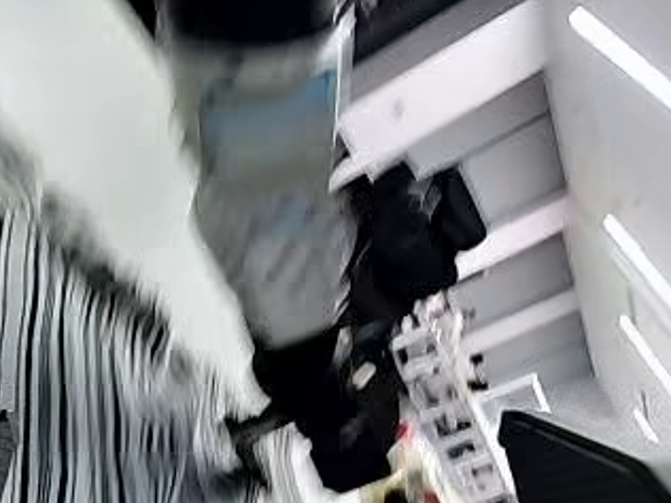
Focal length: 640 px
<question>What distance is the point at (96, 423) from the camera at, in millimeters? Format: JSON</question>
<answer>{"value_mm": 264}</answer>
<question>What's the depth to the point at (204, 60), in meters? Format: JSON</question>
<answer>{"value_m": 0.224}</answer>
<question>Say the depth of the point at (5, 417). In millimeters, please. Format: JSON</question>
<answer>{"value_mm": 91}</answer>
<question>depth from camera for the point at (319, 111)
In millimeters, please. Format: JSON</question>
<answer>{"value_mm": 247}</answer>
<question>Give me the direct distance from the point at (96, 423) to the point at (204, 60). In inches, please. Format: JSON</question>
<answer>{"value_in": 6.0}</answer>
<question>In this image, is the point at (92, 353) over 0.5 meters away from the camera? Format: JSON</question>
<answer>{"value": false}</answer>
